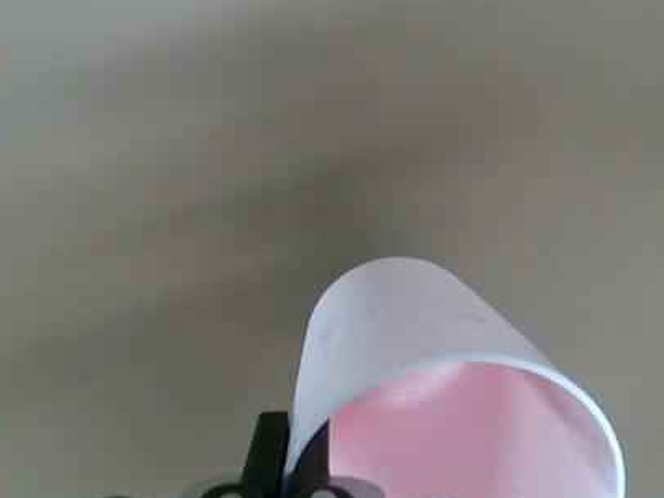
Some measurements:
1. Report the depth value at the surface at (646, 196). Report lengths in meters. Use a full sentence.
The surface at (646, 196) appears at a camera distance of 0.36 meters.
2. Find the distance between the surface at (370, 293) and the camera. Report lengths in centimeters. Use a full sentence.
The depth of the surface at (370, 293) is 19 centimeters.
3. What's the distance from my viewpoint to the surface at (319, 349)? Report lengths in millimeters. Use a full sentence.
The surface at (319, 349) is at a depth of 175 millimeters.
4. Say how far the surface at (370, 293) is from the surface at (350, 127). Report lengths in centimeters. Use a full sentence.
The straight-line distance between the surface at (370, 293) and the surface at (350, 127) is 16 centimeters.
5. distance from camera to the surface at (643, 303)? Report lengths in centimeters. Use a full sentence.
The depth of the surface at (643, 303) is 40 centimeters.
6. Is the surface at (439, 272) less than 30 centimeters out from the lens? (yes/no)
Yes
